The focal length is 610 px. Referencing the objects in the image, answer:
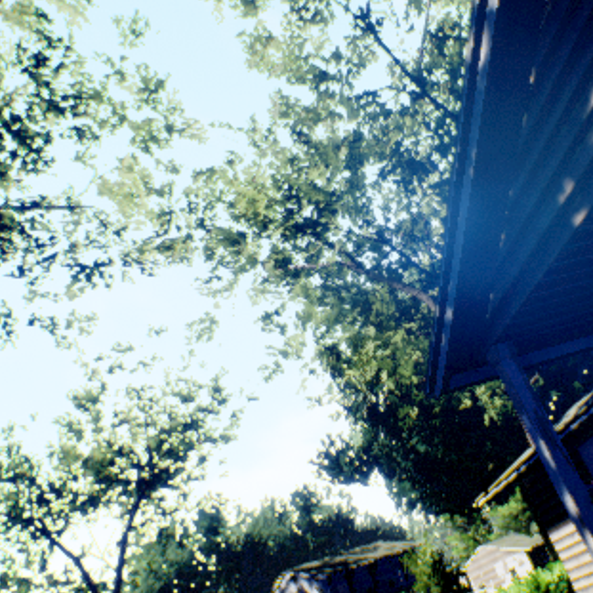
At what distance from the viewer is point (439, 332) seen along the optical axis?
614cm

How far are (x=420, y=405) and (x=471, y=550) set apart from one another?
35.2 m

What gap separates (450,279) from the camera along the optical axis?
5.73 m

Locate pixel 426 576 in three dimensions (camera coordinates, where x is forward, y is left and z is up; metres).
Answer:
(24.87, -5.42, -11.31)

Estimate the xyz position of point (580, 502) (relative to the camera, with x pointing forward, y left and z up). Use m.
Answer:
(5.41, -2.64, -1.90)

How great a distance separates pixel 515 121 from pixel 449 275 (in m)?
1.57

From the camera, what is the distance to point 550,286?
535cm

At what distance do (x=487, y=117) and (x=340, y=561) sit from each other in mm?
55697

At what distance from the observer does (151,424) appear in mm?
54286

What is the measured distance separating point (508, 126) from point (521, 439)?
48.3 metres

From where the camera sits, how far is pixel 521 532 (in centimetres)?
6472

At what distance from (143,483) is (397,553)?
22.5m

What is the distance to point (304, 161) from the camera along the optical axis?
868 inches

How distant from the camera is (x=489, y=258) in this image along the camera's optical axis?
575 cm

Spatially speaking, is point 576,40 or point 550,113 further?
point 550,113

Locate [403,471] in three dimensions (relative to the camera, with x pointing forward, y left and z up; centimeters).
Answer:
(4673, -845, -1332)

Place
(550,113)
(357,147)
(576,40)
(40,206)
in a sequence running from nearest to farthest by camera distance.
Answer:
(576,40) → (550,113) → (40,206) → (357,147)

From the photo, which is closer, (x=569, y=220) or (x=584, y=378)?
(x=569, y=220)

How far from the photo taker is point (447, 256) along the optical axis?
557cm

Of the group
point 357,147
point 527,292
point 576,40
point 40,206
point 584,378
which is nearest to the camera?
point 576,40

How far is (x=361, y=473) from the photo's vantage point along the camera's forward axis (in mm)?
53984

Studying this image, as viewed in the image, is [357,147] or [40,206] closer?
[40,206]

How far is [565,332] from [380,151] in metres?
15.8
